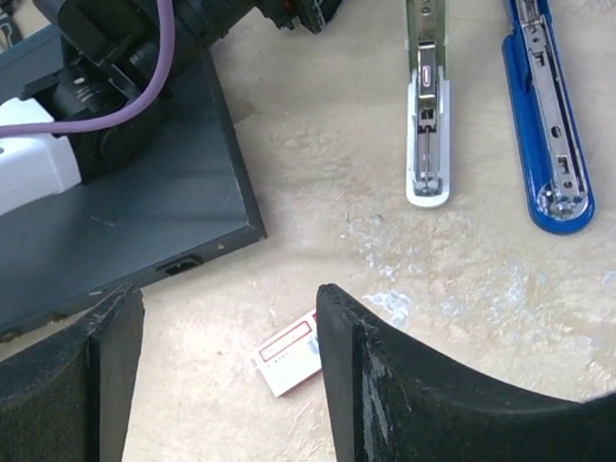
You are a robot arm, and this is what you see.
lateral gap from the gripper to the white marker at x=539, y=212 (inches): not in frame
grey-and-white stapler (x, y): x=428, y=84
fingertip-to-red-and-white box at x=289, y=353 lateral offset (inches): right 1.6
